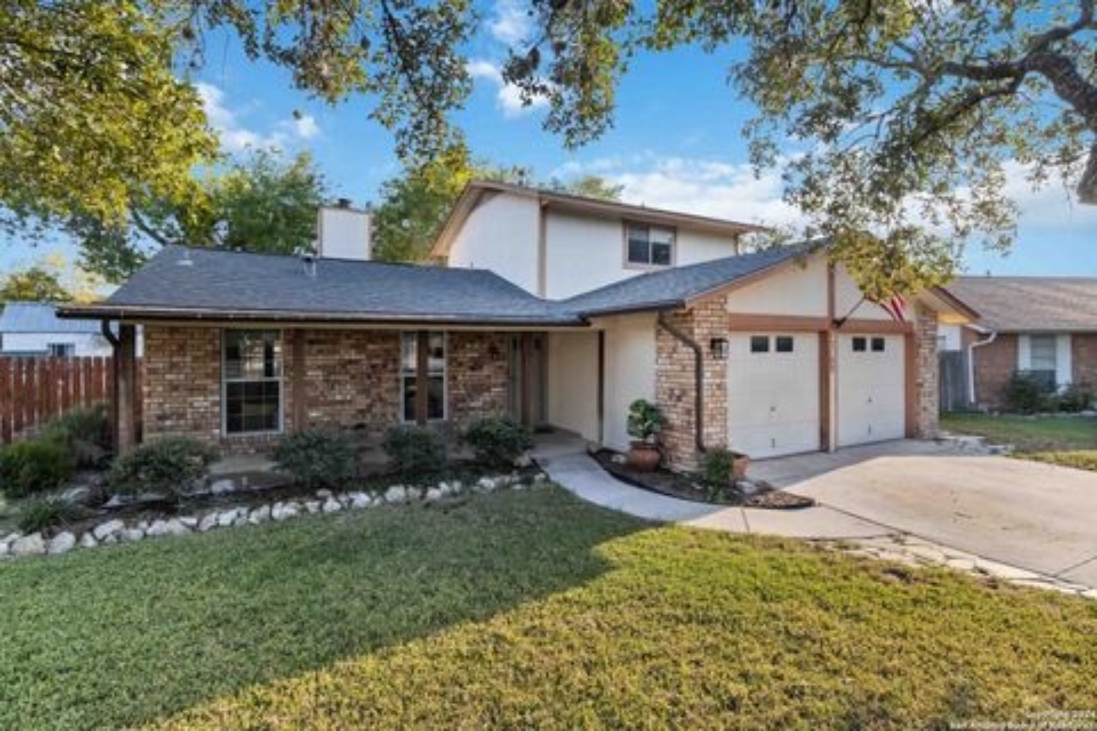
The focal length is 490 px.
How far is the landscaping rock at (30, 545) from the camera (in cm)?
516.6
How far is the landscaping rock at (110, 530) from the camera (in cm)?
560.0
